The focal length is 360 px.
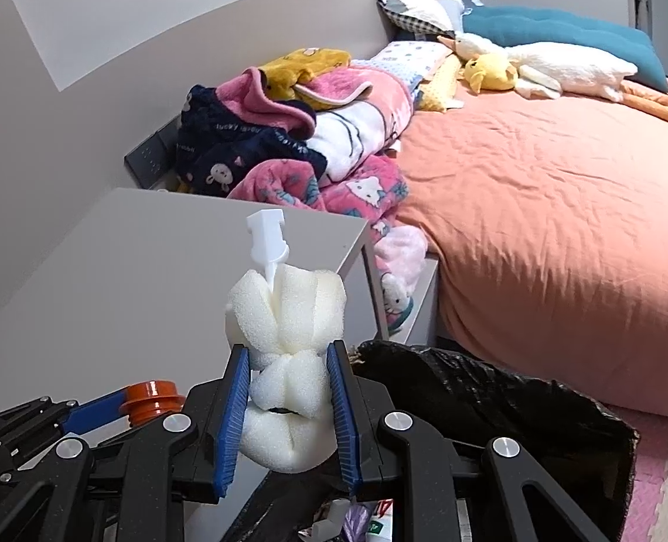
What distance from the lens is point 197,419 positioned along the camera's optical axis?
7.9 centimetres

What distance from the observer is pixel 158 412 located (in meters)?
0.177

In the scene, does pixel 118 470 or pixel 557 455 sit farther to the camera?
pixel 557 455

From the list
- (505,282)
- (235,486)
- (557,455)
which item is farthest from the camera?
(505,282)

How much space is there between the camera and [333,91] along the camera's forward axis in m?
0.739

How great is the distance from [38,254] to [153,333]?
1.188 ft

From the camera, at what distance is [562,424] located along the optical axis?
0.265 m

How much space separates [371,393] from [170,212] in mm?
439

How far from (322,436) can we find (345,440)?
3.0 centimetres

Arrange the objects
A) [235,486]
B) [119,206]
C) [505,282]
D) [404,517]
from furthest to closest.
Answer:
[505,282], [119,206], [235,486], [404,517]

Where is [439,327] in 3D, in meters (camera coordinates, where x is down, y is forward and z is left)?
(0.136, 0.842, -0.257)

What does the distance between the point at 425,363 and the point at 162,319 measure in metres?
0.260

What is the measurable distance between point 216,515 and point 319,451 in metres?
0.207

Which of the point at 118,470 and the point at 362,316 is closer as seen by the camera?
the point at 118,470

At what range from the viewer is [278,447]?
3.98 inches

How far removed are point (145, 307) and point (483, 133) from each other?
956 mm

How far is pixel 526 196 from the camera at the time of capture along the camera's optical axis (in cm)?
72.4

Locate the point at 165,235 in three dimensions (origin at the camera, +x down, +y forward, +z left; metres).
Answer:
(-0.045, 0.413, 0.209)

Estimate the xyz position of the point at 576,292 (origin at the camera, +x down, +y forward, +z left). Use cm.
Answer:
(4.5, 59.7, -48.6)

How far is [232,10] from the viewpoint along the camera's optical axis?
0.669m

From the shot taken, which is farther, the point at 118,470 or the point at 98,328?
the point at 98,328

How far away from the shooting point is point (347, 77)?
2.480ft

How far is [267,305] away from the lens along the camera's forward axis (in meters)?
0.120
